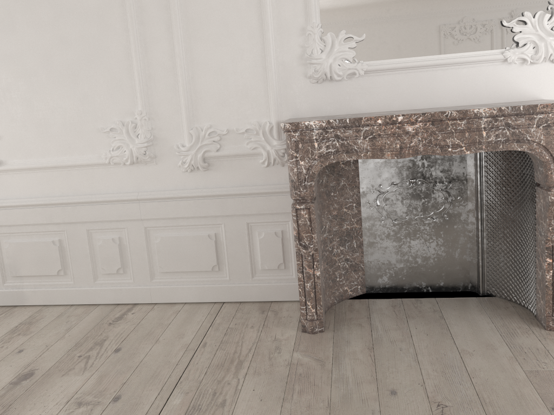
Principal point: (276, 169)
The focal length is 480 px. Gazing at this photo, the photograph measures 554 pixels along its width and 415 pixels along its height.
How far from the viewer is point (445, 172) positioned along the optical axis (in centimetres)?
311

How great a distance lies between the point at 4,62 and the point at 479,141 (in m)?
3.11

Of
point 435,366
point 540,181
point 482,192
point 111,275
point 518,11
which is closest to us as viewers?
point 435,366

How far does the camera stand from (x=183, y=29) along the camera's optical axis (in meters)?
3.09

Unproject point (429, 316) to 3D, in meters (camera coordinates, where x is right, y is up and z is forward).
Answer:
(0.92, -0.89, 2.89)

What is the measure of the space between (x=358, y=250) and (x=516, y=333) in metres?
1.04

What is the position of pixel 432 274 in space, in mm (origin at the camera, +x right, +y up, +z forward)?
(1045, -712, 3224)

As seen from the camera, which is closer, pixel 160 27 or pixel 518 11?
pixel 518 11

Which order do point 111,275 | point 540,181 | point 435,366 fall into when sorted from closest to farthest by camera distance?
1. point 435,366
2. point 540,181
3. point 111,275

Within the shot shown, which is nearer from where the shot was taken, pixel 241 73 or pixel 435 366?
pixel 435 366

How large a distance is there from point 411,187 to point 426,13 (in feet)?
3.59

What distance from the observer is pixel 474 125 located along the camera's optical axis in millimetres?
2488

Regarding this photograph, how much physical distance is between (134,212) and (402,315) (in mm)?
1896

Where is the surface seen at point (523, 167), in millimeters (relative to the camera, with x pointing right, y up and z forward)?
(1437, 9, 2782)

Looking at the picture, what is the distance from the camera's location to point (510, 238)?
116 inches

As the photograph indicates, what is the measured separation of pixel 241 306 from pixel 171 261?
1.90ft

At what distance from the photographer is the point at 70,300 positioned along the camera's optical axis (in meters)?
3.49

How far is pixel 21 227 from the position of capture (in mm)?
3472

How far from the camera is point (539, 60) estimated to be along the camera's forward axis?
2786 millimetres

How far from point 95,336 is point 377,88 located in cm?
234

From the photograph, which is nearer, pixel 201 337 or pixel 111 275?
pixel 201 337

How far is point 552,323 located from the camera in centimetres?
261

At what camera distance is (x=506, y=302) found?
9.80 ft
